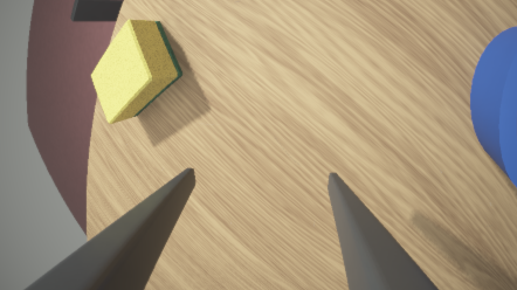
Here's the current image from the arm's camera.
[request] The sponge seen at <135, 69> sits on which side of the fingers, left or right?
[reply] left
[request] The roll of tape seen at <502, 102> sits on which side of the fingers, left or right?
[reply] right
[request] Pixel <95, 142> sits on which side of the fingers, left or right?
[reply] left
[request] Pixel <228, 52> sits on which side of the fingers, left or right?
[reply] left
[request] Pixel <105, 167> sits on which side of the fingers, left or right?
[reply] left
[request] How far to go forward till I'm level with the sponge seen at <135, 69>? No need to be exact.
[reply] about 8 centimetres
